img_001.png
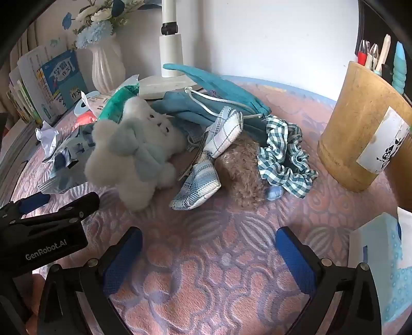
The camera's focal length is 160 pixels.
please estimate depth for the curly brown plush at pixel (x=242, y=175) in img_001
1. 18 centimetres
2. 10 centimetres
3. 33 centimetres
2.
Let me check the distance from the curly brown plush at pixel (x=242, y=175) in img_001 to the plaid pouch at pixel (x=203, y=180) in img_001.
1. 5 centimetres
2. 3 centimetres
2.
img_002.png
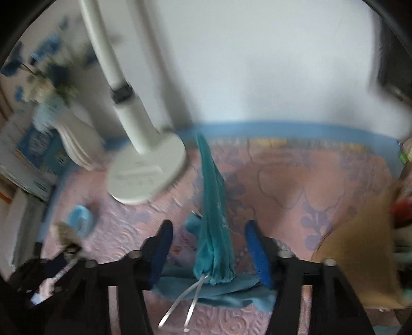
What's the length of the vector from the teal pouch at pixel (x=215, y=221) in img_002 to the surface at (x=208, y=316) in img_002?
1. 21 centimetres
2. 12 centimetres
2.
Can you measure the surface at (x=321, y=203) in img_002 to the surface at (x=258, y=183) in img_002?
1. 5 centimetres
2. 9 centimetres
2.
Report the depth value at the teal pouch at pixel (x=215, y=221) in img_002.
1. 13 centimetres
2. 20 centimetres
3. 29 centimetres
1.
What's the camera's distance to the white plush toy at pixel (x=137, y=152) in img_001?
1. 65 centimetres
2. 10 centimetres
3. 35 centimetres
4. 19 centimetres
2.
